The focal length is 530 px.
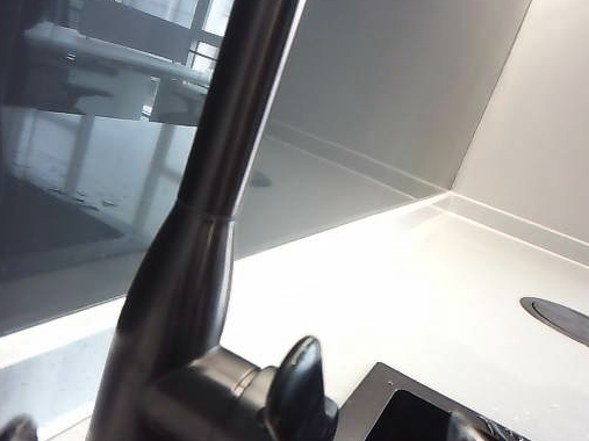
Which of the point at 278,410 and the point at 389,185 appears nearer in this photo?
the point at 278,410

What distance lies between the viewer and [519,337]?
2.049 feet

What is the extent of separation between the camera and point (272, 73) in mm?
184

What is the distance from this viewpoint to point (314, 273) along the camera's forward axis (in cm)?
57.5

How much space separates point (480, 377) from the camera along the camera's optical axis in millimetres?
483

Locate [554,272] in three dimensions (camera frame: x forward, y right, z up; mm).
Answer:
(1064, 521, -104)

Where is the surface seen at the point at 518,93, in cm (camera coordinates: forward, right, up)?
(122.8, 51.7, 29.3)

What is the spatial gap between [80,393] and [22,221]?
0.318 feet

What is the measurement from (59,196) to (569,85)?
3.961ft

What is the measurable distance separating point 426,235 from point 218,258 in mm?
873

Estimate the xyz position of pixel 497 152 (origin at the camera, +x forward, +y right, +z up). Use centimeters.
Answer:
(126.2, 48.3, 16.2)

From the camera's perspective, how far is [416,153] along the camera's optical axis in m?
0.878

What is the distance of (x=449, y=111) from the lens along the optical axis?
96.4 cm

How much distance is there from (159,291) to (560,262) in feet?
3.865

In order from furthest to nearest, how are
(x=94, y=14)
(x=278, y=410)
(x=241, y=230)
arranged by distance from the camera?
(x=241, y=230)
(x=94, y=14)
(x=278, y=410)

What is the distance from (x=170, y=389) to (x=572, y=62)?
1.243 metres

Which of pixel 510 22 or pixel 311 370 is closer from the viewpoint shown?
pixel 311 370

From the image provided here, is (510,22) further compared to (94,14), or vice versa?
(510,22)

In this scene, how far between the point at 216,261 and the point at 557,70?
1.214 metres

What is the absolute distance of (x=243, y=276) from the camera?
42.8 centimetres

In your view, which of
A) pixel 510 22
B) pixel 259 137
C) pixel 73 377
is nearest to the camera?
pixel 259 137

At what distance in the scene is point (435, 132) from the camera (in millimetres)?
934

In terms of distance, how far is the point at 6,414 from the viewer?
0.758 ft
